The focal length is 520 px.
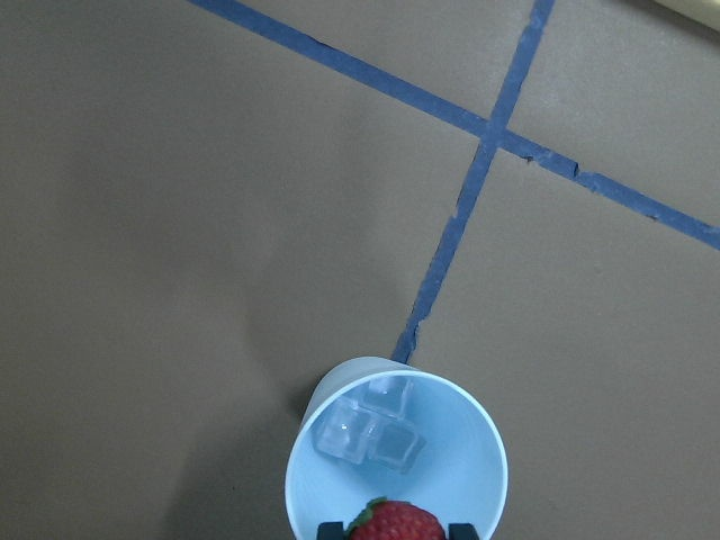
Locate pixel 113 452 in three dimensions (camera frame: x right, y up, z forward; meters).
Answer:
(-0.116, -0.085, 0.246)

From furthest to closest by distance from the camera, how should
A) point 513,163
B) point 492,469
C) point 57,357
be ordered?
point 513,163
point 57,357
point 492,469

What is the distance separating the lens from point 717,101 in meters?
0.279

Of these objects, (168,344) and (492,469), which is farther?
(168,344)

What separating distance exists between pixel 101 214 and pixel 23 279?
0.046m

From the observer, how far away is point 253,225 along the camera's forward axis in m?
0.251

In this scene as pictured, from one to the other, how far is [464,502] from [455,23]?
0.221m

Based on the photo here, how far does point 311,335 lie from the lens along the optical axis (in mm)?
256

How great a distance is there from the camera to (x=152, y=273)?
0.246 m

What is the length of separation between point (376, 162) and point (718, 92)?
19.0 cm

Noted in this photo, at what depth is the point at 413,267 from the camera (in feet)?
0.857

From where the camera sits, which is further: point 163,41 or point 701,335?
point 701,335

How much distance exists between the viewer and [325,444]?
0.246m

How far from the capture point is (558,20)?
26.7 cm

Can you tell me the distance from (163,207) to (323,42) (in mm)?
110

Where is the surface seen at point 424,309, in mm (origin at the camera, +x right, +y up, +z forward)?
(32, -18, 263)

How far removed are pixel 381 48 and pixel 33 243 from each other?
0.188 m

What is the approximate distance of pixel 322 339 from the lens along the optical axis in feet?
0.842

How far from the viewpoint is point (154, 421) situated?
248 millimetres

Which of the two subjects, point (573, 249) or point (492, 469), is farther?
point (573, 249)

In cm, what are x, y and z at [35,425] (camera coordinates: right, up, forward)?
(-15.0, -7.1, 24.1)

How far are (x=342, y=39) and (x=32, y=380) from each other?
217mm

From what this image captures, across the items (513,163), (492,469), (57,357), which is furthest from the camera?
(513,163)
